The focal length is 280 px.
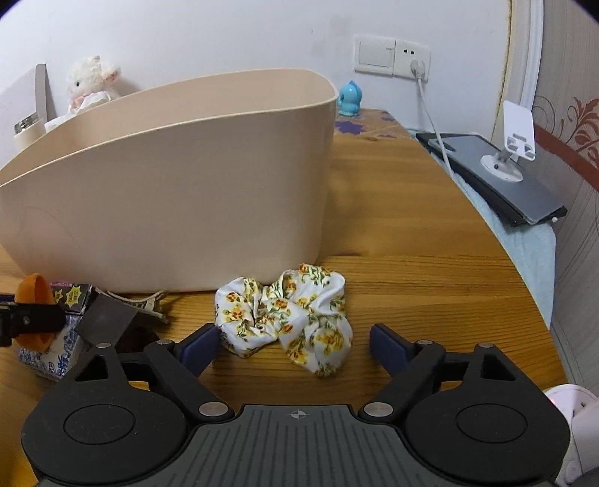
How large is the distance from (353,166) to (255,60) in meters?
0.38

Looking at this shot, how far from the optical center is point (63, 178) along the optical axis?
9.8 cm

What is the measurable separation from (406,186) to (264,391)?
0.850ft

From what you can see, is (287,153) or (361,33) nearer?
(287,153)

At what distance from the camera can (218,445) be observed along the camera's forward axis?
0.04 metres

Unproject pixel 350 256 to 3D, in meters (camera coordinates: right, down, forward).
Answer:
(0.041, -0.005, 0.213)

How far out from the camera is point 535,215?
0.34 meters

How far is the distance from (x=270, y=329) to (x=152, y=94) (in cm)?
28.3

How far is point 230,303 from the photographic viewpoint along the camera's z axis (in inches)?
6.21

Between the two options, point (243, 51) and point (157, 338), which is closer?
point (157, 338)

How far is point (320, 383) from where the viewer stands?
14.3cm

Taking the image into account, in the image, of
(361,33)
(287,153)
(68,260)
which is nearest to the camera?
(287,153)

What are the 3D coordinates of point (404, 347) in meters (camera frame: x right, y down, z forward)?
(0.042, 0.033, 0.100)

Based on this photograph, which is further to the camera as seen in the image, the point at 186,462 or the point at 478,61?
the point at 478,61

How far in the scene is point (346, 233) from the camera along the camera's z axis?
233 millimetres

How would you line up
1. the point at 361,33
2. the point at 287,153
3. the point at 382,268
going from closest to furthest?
the point at 287,153 < the point at 382,268 < the point at 361,33

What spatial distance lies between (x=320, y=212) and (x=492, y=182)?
1.402 feet

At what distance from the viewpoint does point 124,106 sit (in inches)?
9.49

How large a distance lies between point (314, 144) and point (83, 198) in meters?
0.12

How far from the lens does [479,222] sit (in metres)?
0.25

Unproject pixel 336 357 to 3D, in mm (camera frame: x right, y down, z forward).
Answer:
(20, 49, 139)

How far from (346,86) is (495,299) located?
0.47m

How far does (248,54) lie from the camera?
0.46 metres
